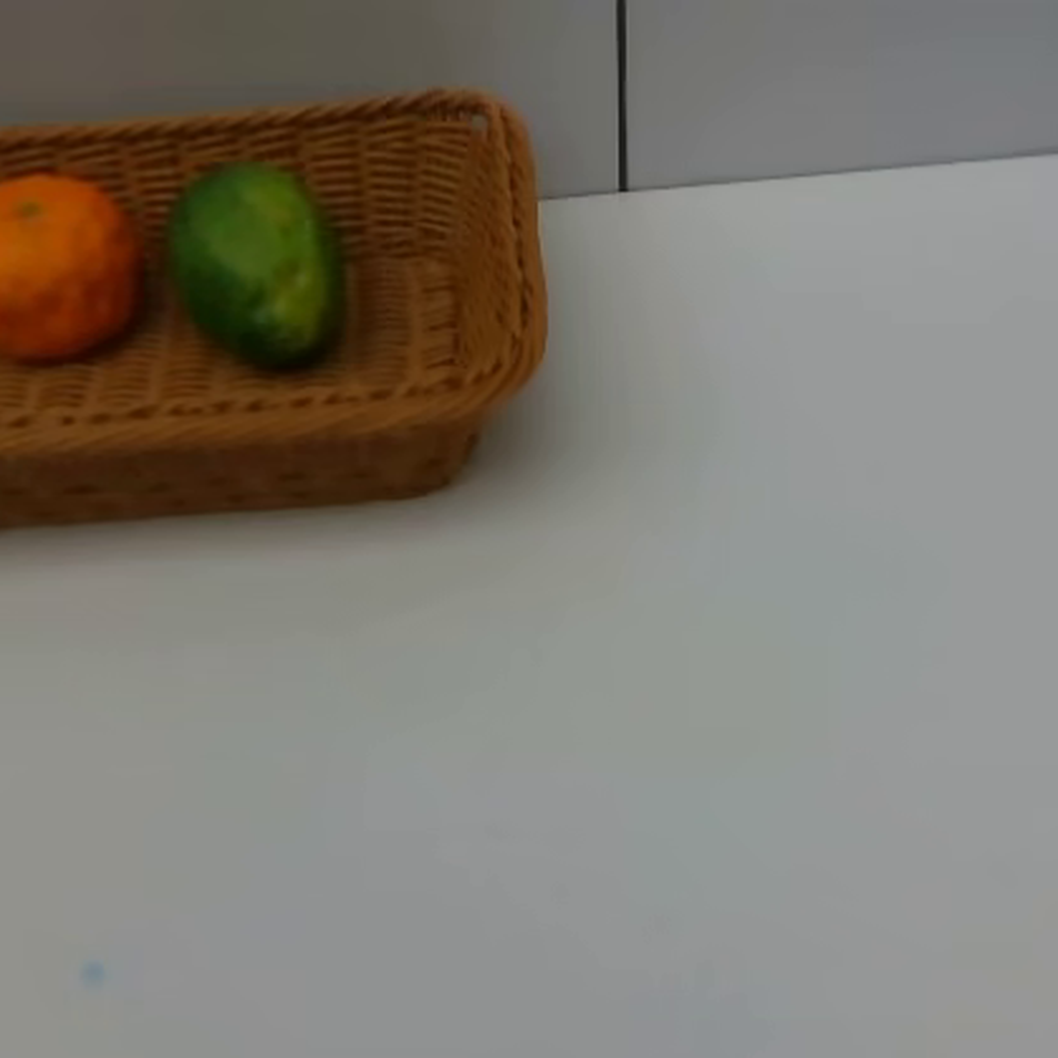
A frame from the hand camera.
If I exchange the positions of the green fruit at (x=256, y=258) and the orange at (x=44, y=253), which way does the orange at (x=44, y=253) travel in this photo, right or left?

right

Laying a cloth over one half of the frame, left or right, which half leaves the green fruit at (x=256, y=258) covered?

left

